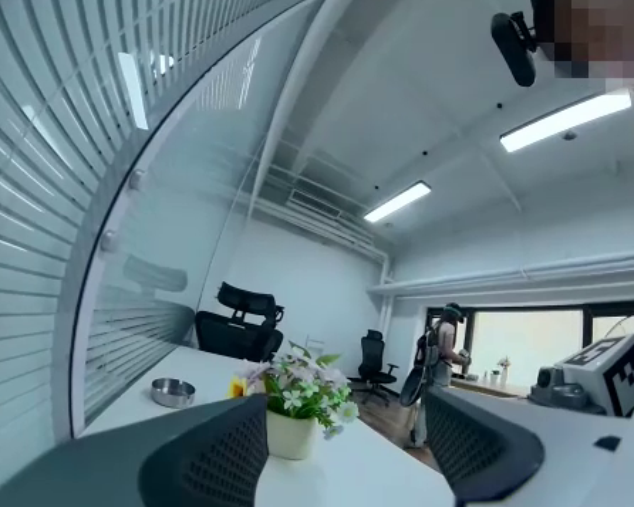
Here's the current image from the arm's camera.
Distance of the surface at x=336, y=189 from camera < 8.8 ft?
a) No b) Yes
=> a
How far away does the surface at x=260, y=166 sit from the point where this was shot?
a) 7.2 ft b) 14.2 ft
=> a
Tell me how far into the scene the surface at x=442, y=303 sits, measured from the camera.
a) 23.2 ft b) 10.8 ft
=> b
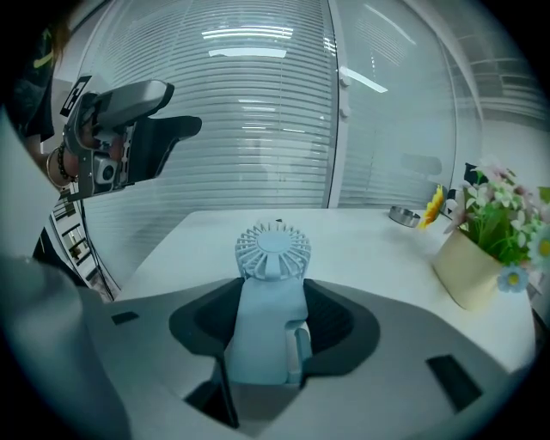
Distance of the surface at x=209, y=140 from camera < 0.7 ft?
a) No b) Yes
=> a
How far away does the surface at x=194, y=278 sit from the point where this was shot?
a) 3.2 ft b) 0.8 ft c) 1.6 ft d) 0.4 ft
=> d
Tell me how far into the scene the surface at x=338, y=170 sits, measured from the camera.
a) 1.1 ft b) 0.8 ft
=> a
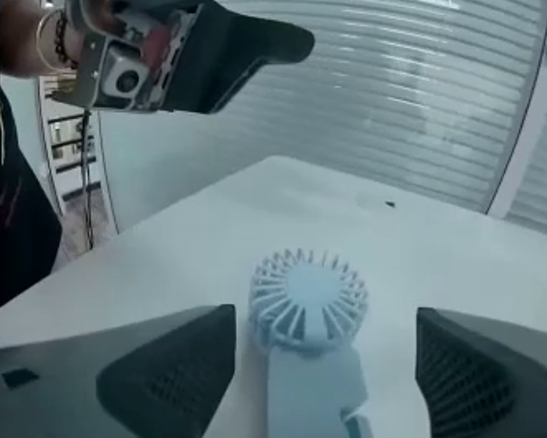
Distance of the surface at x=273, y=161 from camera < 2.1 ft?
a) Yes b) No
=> a
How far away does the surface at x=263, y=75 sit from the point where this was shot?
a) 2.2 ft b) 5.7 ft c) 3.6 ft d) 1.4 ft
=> d
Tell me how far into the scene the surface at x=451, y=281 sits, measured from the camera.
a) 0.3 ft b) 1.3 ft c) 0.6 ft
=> c
